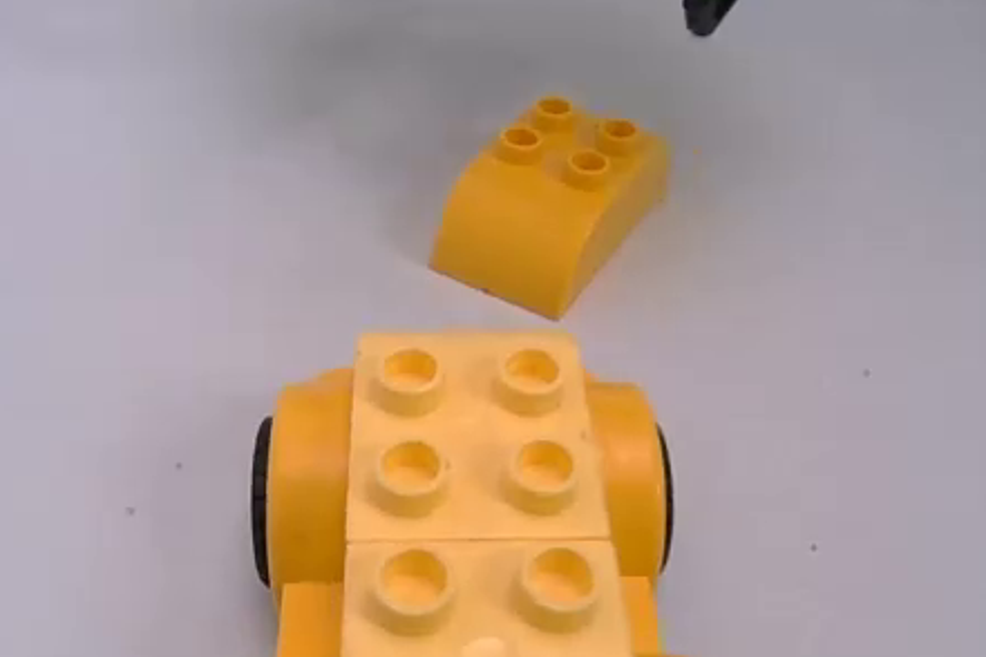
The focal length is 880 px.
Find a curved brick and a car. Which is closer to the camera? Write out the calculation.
Curved brick: pixel (551, 208), depth ≈ 18.0 cm
Car: pixel (475, 653), depth ≈ 9.4 cm
Compare the depths: 9.4 < 18.0
Closer: car
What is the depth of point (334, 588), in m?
0.119
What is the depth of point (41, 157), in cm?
21.2
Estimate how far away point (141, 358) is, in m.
0.172
